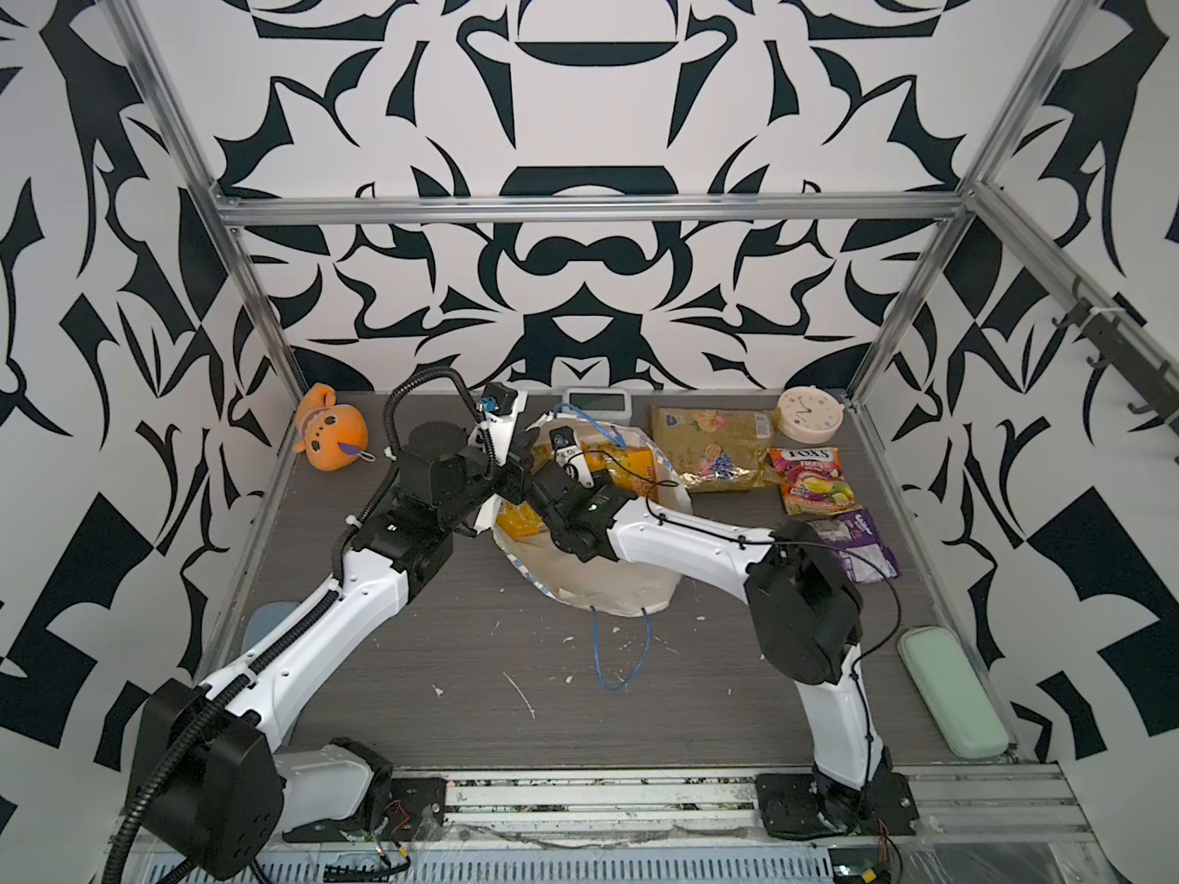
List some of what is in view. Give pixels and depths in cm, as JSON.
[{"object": "Fox's fruits candy packet", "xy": [811, 481], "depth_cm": 105.5}, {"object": "aluminium base rail", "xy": [494, 834], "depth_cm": 73.9}, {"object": "pink round timer clock", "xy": [809, 415], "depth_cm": 116.7}, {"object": "orange plush toy", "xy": [342, 435], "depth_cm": 105.0}]
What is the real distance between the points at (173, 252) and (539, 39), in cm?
62.1
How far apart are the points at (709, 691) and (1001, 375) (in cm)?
64.7
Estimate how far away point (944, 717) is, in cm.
79.8
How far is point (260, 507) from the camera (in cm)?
112.2
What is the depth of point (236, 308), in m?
1.060
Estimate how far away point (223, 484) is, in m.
1.005
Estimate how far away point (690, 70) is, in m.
0.812
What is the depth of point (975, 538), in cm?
94.2
